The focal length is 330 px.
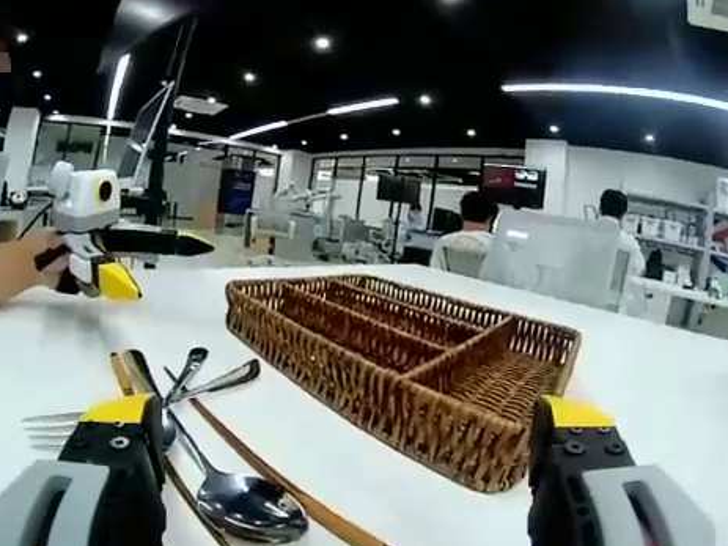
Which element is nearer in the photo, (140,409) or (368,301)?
(140,409)

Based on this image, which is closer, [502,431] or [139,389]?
[502,431]

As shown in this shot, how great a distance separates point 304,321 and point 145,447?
1.055 ft

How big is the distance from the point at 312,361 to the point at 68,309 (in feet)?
1.05

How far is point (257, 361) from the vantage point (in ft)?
0.92

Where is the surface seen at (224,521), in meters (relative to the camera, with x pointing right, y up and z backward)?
(-0.060, -0.114, -0.109)

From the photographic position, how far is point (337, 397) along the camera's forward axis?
0.774 feet

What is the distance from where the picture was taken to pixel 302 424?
8.57 inches

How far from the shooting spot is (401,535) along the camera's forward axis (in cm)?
13.0

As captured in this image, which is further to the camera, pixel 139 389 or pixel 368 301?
pixel 368 301

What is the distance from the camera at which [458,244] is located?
1713 millimetres

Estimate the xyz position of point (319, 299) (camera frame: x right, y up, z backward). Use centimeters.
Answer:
(-4.9, -3.0, -37.2)

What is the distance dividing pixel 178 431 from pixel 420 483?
15.5cm

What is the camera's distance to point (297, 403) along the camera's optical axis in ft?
0.80

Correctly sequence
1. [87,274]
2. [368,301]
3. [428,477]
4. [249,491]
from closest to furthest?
[249,491], [428,477], [87,274], [368,301]

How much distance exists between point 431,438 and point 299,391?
123mm

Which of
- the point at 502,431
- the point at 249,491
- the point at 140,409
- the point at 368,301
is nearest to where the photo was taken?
the point at 140,409

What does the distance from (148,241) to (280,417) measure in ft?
0.78

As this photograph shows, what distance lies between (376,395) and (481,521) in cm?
11.0

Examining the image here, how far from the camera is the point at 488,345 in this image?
0.32m

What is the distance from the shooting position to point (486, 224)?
72.01 inches

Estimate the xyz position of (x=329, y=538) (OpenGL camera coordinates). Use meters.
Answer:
(-0.014, -0.130, -0.123)

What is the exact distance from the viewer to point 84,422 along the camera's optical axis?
0.07 m
